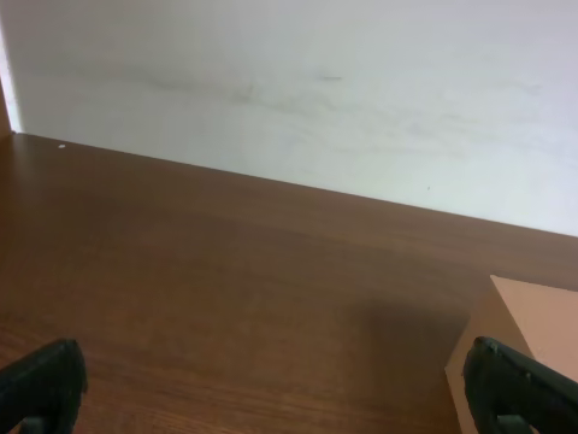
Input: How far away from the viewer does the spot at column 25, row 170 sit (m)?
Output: 0.554 m
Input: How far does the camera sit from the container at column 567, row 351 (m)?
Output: 0.233 m
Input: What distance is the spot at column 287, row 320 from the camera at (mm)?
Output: 363 mm
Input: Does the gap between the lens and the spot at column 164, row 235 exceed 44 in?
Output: Nope
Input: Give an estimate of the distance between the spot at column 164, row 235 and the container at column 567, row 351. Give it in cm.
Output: 38.8 cm
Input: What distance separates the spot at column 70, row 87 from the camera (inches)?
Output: 24.7 in
